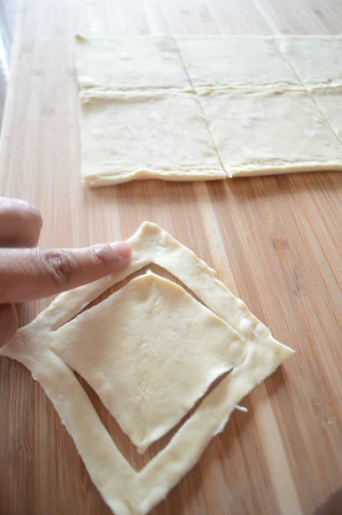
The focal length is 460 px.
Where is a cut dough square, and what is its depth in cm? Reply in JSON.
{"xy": [149, 353], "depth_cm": 18.2}
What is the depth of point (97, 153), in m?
0.246
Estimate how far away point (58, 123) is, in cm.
26.7
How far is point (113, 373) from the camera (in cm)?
17.7
